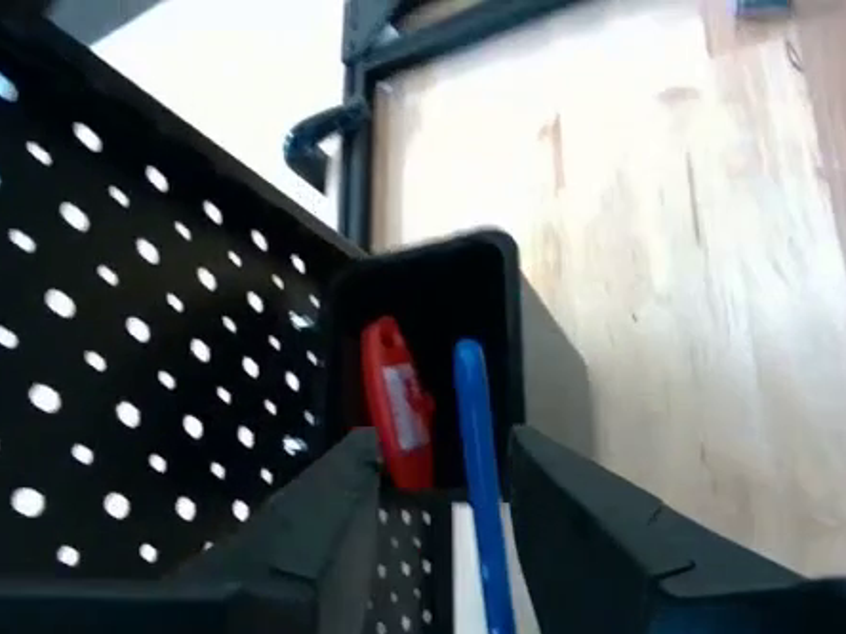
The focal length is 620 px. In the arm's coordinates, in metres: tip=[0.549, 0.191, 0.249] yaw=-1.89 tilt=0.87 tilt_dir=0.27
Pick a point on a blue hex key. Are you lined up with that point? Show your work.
Blue hex key: pixel (477, 505)
Where the gripper would land if lowered vertically: (691, 524)
Error right in the picture ≈ -0.029 m
Error up in the picture ≈ -0.002 m
Picture right, in the arm's axes = (cos(yaw), sin(yaw)) = (cos(-1.89), sin(-1.89)) = (-0.314, -0.949)
Picture up, in the arm's axes = (-sin(yaw), cos(yaw)) = (0.949, -0.314)
Move = error right × picture right + error up × picture up = -0.029 × (-0.314, -0.949) + (-0.002) × (0.949, -0.314) = (0.007, 0.028) m
Goal = tip + move = (0.549, 0.191) + (0.007, 0.028) = (0.556, 0.219) m
Distance to move = √(0.007² + 0.028²) = 0.029 m
Lined up (within 0.02 m)? 0.029 ≥ 0.02, so no
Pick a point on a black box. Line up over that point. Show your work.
Black box: pixel (437, 313)
Where the gripper would land if lowered vertically: (691, 524)
Error right in the picture ≈ -0.060 m
Error up in the picture ≈ 0.076 m
Picture right, in the arm's axes = (cos(yaw), sin(yaw)) = (cos(-1.89), sin(-1.89)) = (-0.314, -0.949)
Picture up, in the arm's axes = (-sin(yaw), cos(yaw)) = (0.949, -0.314)
Move = error right × picture right + error up × picture up = -0.060 × (-0.314, -0.949) + 0.076 × (0.949, -0.314) = (0.091, 0.033) m
Goal = tip + move = (0.549, 0.191) + (0.091, 0.033) = (0.640, 0.224) m
Distance to move = √(0.091² + 0.033²) = 0.097 m
Lined up before the move (within 0.02 m)? 0.097 ≥ 0.02, so no
